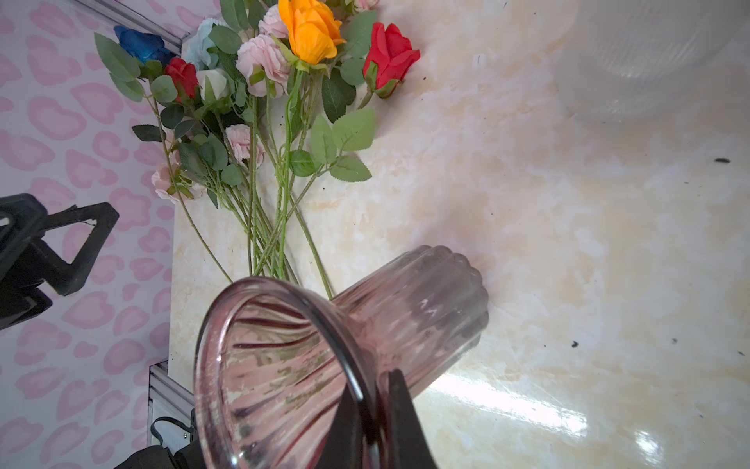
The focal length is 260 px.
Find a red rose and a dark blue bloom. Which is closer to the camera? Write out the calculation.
Red rose: pixel (391, 54), depth ~ 26.7 cm
Dark blue bloom: pixel (144, 46), depth ~ 36.2 cm
Depths: 26.7 < 36.2
Closer to the camera: red rose
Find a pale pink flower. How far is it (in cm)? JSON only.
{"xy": [259, 52], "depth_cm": 34.0}
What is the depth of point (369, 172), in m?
0.325
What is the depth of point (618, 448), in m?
0.202
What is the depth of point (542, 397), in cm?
22.8
